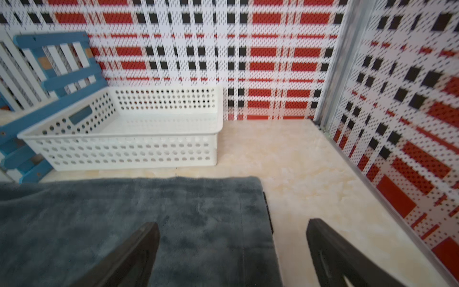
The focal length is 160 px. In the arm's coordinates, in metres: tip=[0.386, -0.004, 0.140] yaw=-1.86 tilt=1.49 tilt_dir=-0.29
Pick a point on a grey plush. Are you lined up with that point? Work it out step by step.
Grey plush: pixel (66, 222)
Where the gripper would land if lowered vertically: below the image
Offset right in the image ≈ -0.236 m
Offset up in the image ≈ 0.083 m
Image right, in the arm's axes = (cos(yaw), sin(yaw)) = (cos(-1.86), sin(-1.86)) = (-0.285, -0.958)
Image up, in the arm's axes = (-sin(yaw), cos(yaw)) = (0.958, -0.285)
Move = offset right × image right + offset up × image up = -0.236 × (-0.285, -0.958) + 0.083 × (0.958, -0.285) = (0.147, 0.202) m
Goal = tip + move = (0.386, -0.004) + (0.147, 0.202) = (0.533, 0.198) m
Length of the move = √(0.147² + 0.202²) = 0.250 m
Lined up (within 0.02 m)? 0.250 ≥ 0.02, so no
